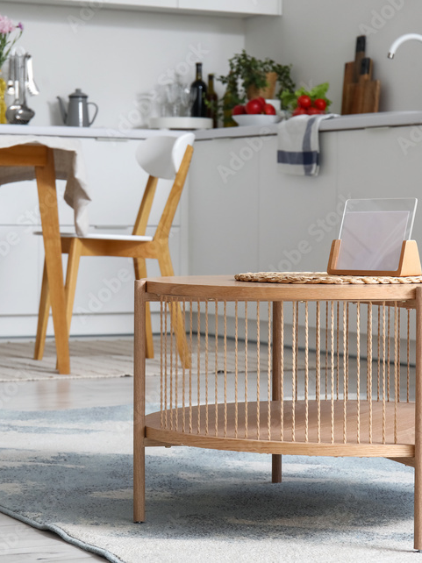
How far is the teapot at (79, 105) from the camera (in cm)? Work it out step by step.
Edges: (59, 107), (98, 107)
True span ≈ 18.6 cm
Span in pixels = 98 − 59 = 39 px
Focal length ≈ 1160 px
Depth = focal length × true span / span in pixels = 1160 × 18.6 / 39 = 553.2 cm
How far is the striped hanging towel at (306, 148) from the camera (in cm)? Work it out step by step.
Edges: (307, 115), (307, 175)
True span ≈ 24.8 cm
Span in pixels = 175 − 115 = 60 px
Depth = focal length × true span / span in pixels = 1160 × 24.8 / 60 = 479.5 cm
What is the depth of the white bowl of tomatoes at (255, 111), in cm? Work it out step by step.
Edges: (232, 113), (278, 110)
True span ≈ 21.7 cm
Span in pixels = √((278 − 232)² + (113 − 110)²) = 46 px
Depth = focal length × true span / span in pixels = 1160 × 21.7 / 46 = 547.2 cm
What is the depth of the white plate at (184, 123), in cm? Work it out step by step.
Edges: (149, 123), (213, 123)
True span ≈ 31.2 cm
Span in pixels = 213 − 149 = 64 px
Depth = focal length × true span / span in pixels = 1160 × 31.2 / 64 = 565.5 cm
